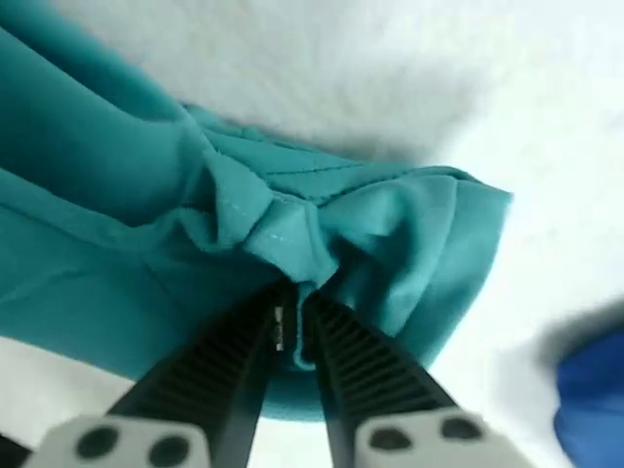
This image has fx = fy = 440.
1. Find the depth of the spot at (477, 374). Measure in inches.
7.6 in
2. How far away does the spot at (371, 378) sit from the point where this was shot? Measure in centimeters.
9.3 cm
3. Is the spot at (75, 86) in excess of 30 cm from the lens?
no
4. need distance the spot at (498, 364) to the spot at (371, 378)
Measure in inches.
4.6 in
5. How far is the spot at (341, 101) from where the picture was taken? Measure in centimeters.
13.1 cm
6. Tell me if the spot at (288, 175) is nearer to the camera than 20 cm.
yes
